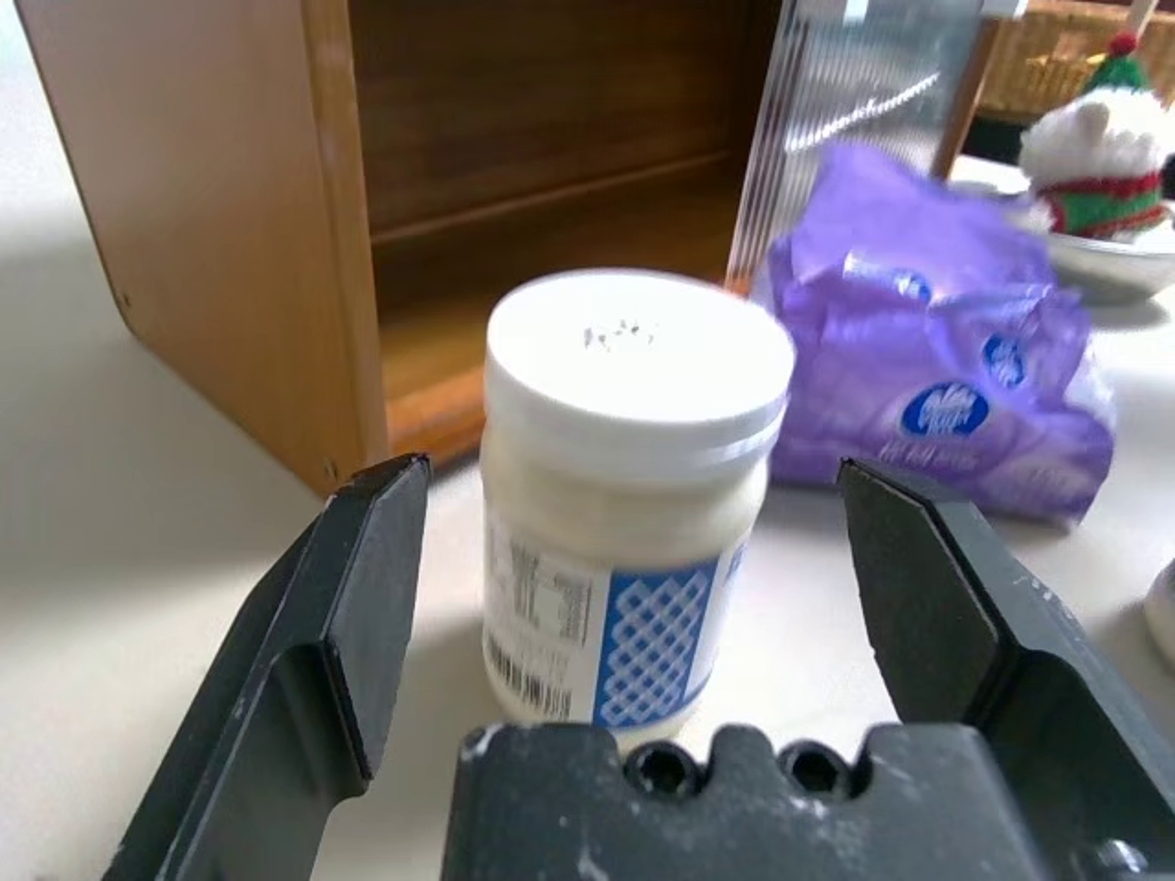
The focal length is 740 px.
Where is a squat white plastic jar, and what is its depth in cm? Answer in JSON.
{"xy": [637, 384], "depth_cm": 12.5}
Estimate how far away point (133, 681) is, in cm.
17.5
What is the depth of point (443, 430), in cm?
22.4
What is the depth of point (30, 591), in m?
0.195
